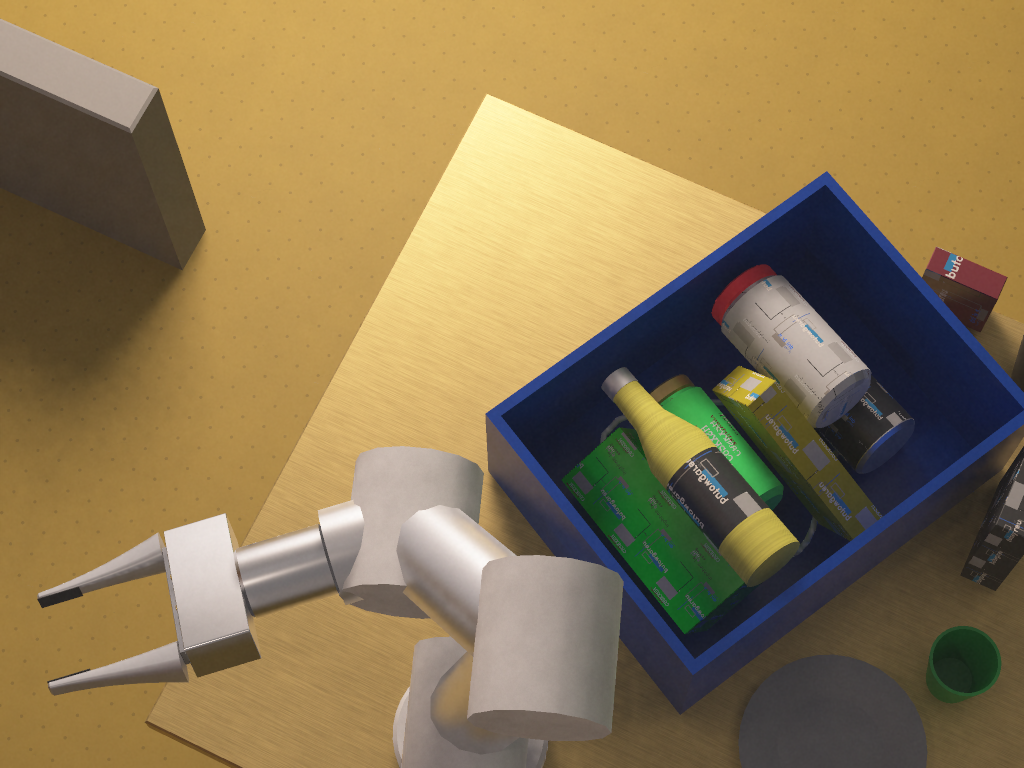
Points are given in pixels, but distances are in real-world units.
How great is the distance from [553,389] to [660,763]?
0.362m

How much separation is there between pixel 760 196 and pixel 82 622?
3.431 feet

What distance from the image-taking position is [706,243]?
87.88 inches

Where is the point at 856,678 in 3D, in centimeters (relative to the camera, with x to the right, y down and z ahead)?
(32.2, 27.5, 206.5)

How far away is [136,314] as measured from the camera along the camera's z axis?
9.518ft

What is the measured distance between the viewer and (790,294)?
2063 millimetres

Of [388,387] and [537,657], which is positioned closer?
[537,657]

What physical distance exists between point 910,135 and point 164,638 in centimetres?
119.3

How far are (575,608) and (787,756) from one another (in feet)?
1.588

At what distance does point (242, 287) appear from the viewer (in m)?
2.913

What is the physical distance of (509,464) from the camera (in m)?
2.038

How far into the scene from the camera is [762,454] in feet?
7.060

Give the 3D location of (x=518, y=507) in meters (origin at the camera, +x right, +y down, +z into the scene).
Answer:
(0.006, 0.119, 2.130)

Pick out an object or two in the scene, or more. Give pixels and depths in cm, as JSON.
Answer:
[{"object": "bottle", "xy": [705, 484], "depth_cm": 196.0}, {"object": "cup", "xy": [962, 664], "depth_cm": 207.8}]

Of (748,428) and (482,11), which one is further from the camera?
(482,11)

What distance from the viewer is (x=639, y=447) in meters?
2.064

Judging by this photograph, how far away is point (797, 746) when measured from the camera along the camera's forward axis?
2.053m
